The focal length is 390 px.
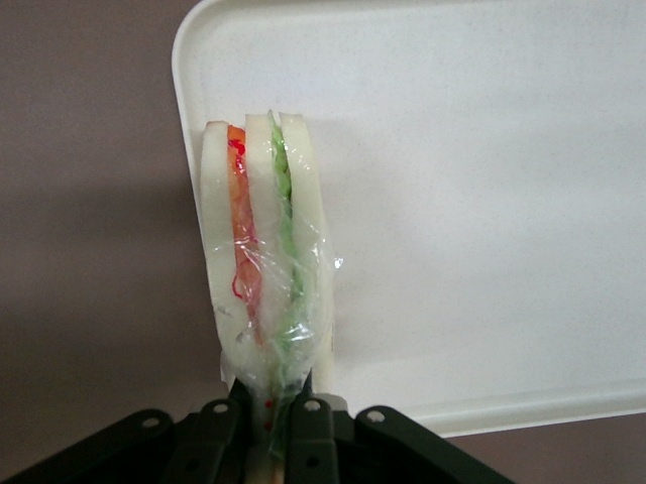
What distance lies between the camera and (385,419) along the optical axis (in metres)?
0.108

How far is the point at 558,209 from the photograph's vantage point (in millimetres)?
231

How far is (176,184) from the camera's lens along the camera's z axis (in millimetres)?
214

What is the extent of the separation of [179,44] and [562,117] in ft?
0.680

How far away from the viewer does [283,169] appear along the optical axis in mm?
143

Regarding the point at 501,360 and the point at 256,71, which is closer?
the point at 256,71

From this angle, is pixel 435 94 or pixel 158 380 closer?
pixel 435 94

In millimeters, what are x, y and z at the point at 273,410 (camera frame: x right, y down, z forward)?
(-17, 52, 124)

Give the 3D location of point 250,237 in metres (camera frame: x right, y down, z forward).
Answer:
(-0.026, -0.003, 0.136)

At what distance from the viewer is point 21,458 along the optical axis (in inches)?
10.02

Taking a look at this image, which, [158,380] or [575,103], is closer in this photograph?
[575,103]

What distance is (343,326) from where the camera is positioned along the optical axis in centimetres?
24.0

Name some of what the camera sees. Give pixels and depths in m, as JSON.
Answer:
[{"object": "sandwich", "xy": [265, 253], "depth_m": 0.135}]

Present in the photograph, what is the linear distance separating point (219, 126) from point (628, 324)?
280mm

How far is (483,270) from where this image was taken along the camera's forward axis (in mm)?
239

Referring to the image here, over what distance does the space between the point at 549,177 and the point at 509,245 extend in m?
0.045

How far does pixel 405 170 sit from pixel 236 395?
148mm

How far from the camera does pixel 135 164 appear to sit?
0.689 feet
